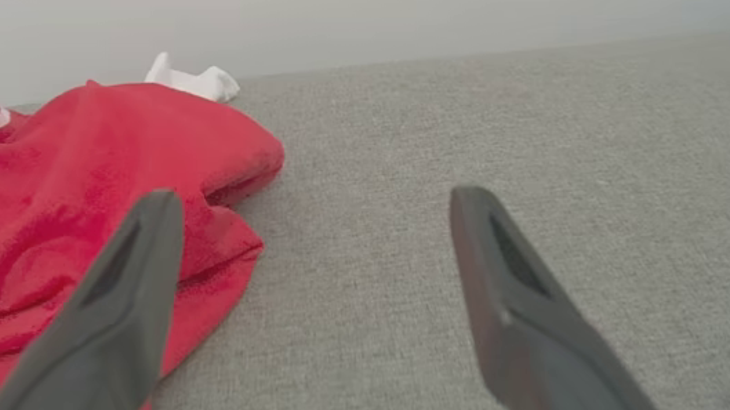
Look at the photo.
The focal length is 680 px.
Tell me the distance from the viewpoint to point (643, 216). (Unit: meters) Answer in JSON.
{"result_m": 0.289}

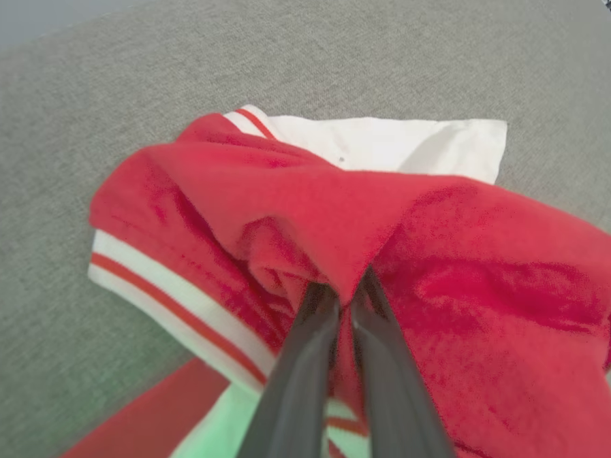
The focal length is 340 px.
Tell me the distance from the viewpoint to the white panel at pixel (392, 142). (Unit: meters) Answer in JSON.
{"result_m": 0.175}

